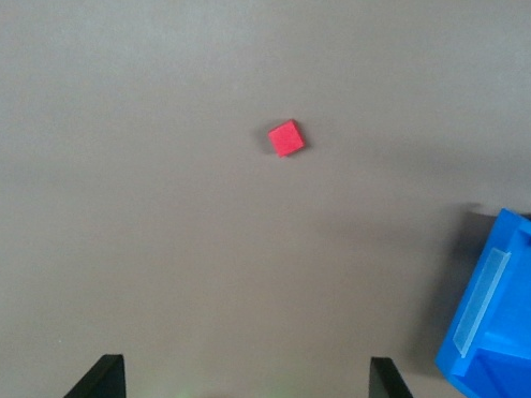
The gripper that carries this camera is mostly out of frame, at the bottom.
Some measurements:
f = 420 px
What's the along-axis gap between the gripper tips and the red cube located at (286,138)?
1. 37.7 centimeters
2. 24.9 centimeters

1. 37.7 centimeters

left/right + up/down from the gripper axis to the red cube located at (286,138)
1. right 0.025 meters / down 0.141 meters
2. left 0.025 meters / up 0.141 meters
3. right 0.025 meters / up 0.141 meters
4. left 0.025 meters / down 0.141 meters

3. right 0.025 meters / up 0.141 meters

